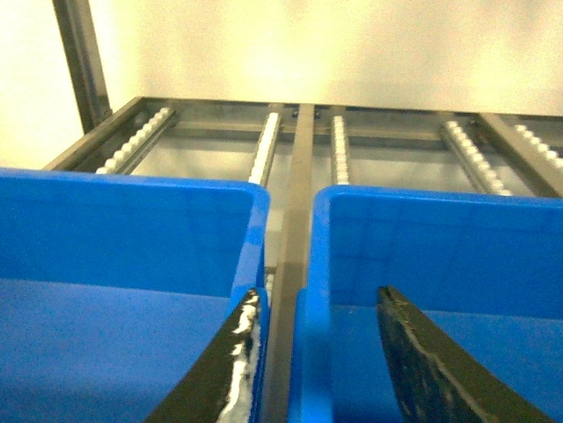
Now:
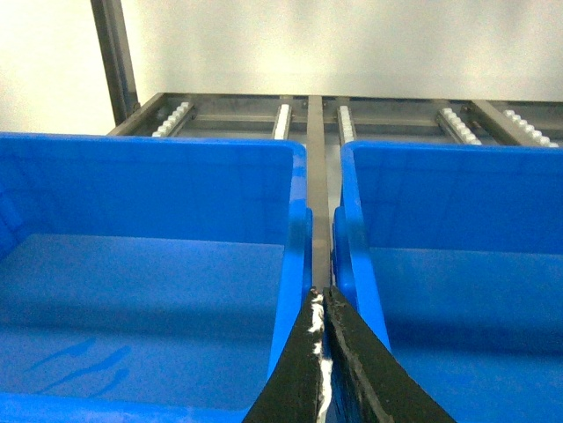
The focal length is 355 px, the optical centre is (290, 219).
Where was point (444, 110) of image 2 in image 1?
[449, 124]
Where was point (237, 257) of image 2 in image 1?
[192, 316]
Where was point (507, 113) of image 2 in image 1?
[517, 128]
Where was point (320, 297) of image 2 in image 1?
on the gripper
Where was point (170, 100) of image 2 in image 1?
[148, 104]
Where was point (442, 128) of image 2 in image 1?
[446, 143]
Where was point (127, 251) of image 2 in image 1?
[60, 303]
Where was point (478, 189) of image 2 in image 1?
[489, 246]
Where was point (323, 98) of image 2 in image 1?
[316, 107]
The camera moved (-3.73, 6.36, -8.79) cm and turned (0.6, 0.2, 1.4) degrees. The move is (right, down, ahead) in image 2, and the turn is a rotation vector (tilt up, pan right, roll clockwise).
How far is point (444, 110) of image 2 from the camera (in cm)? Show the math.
Match in image 1: (449, 124)
Lens distortion: small
Corrected for the turn = (449, 124) rotated by (-0.6, -0.2, -1.4) degrees = (445, 124)
Parallax in y = 124 - 110 = 14 px
Pixels from centre = 124 - 219 = -95 px
Depth = (focal length × move down - pixels from centre × move ahead) / parallax = (355 × 6.36 - (-95) × (-8.79)) / 14 = (2257.8 - 835.05) / 14 = 1422.75 / 14 = 101.6 cm
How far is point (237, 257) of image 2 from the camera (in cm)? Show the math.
Match in image 1: (192, 316)
Lens distortion: small
Corrected for the turn = (192, 316) rotated by (-0.6, -0.2, -1.4) degrees = (193, 322)
Parallax in y = 322 - 257 = 65 px
Pixels from centre = 322 - 219 = 103 px
Depth = (focal length × move down - pixels from centre × move ahead) / parallax = (355 × 6.36 - 103 × (-8.79)) / 65 = (2257.8 - (-905.37)) / 65 = 3163.17 / 65 = 48.7 cm
